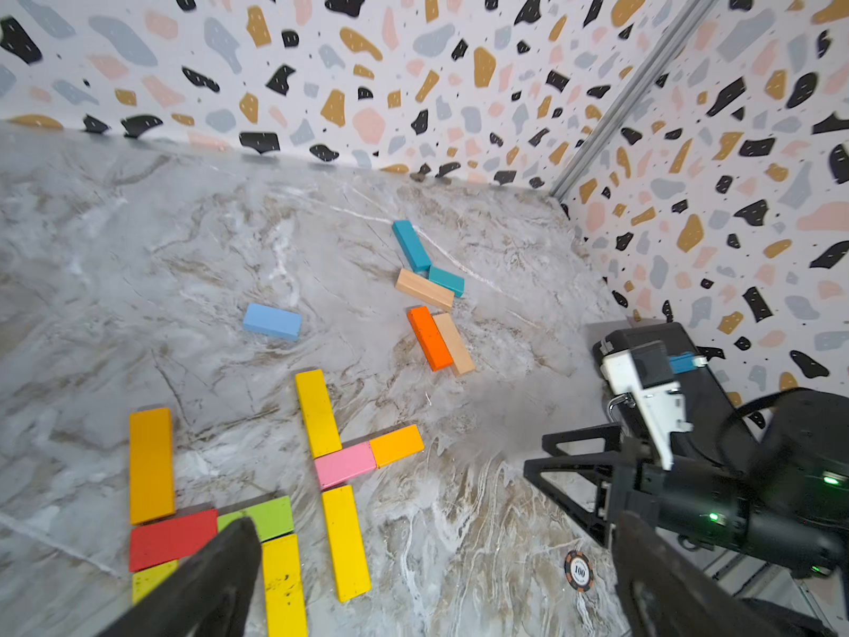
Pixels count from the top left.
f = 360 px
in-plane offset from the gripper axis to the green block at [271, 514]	Left: 14.8 centimetres; down: 20.0 centimetres
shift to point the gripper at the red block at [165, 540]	Left: 21.9 centimetres; down: 18.6 centimetres
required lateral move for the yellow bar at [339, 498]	Left
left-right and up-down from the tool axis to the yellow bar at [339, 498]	Left: 9.4 centimetres; down: 21.1 centimetres
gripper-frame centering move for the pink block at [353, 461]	Left: 8.5 centimetres; down: 19.5 centimetres
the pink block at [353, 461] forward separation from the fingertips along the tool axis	21.6 centimetres
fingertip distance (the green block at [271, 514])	29.6 centimetres
